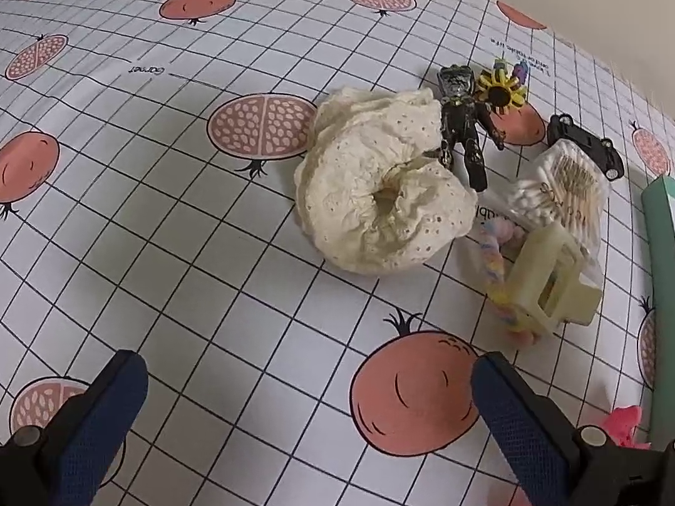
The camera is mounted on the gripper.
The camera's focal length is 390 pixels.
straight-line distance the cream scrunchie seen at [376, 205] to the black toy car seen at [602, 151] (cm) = 20.1
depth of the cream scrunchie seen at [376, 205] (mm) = 174
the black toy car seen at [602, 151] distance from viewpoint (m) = 0.219
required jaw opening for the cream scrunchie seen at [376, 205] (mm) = 69
